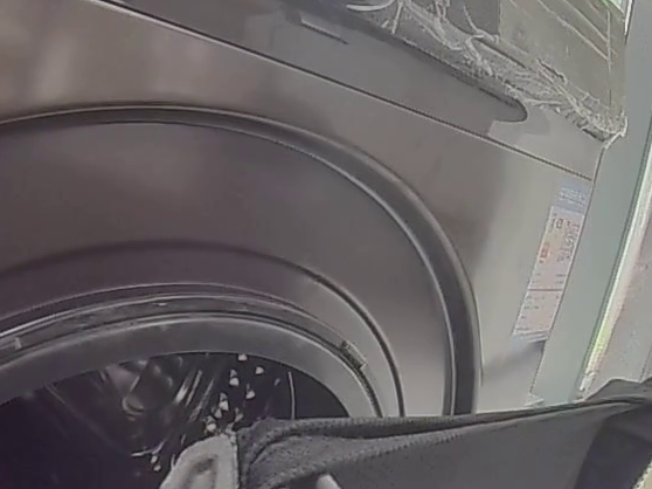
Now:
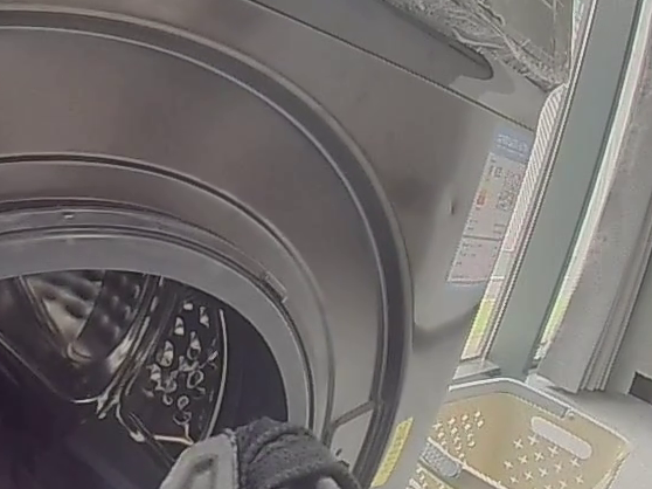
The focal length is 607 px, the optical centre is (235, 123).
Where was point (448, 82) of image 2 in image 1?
[516, 144]
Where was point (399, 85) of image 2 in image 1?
[469, 150]
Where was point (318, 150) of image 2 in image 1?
[394, 220]
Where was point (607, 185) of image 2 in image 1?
[646, 211]
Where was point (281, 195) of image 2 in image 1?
[359, 266]
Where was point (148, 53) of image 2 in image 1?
[237, 139]
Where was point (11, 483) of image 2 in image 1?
out of view
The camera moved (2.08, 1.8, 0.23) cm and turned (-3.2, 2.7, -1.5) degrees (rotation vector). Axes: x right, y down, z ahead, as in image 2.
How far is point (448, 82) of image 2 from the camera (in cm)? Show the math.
Same point in image 1: (516, 144)
Lens distortion: too large to triangulate
Depth by eye ≈ 31.1 cm
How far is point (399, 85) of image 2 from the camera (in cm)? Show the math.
Same point in image 1: (469, 150)
Lens distortion: too large to triangulate
Depth by eye ≈ 28.7 cm
